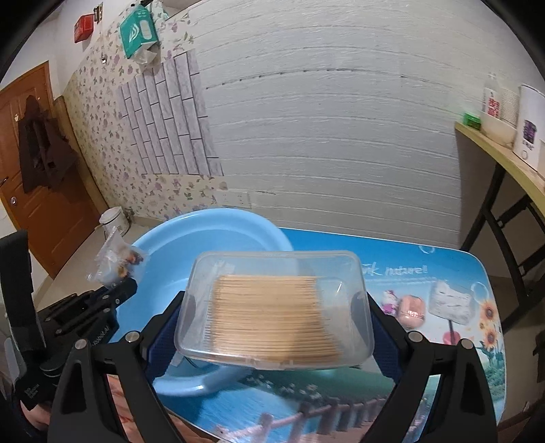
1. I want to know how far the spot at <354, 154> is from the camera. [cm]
62.8 cm
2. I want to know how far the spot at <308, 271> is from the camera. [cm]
10.5 cm
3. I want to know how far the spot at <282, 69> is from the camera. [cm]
51.0 cm
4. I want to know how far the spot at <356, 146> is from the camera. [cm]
60.7 cm
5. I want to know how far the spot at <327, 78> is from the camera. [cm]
48.7 cm
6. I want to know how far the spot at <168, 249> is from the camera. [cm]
29.7 cm
